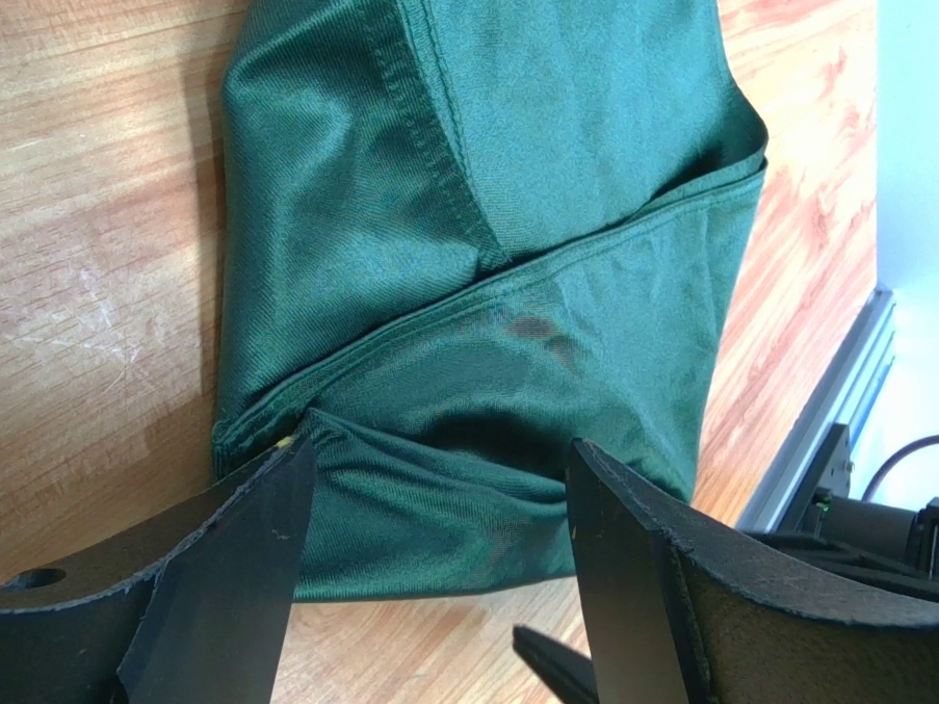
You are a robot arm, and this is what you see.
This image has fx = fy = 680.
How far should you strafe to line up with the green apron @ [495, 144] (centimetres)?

Right by 1.6 centimetres.

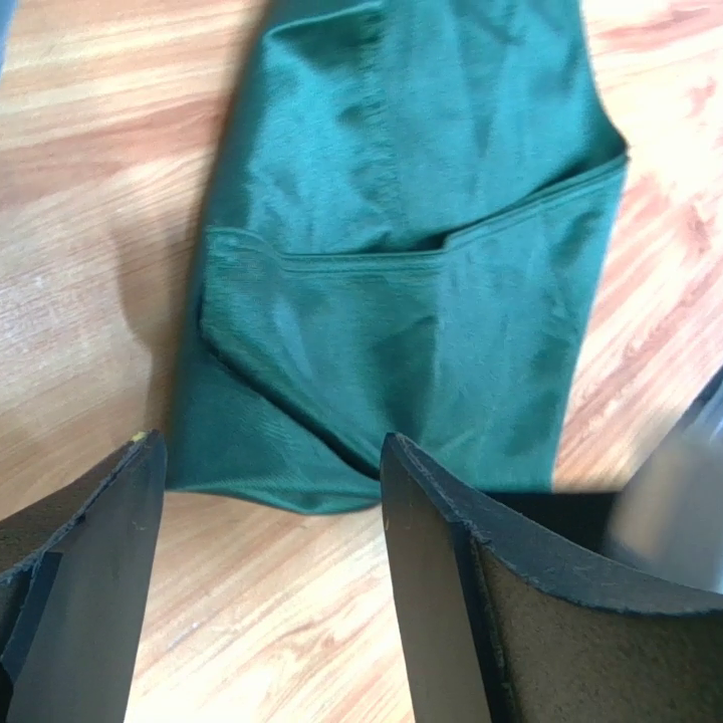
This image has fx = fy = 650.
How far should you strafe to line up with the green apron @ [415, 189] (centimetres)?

Right by 5.8 centimetres.

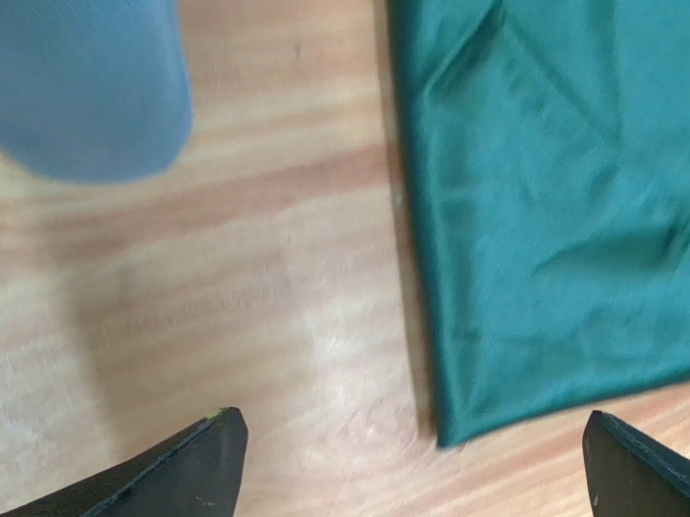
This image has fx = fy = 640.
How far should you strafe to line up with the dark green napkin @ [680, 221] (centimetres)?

Right by 13.0 centimetres.

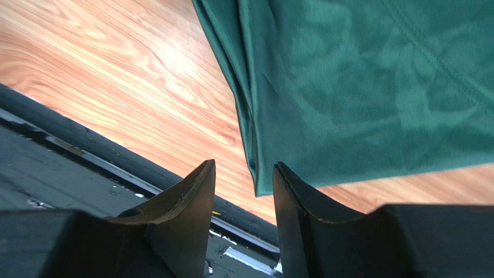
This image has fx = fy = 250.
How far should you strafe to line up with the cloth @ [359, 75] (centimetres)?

Right by 8.7 centimetres.

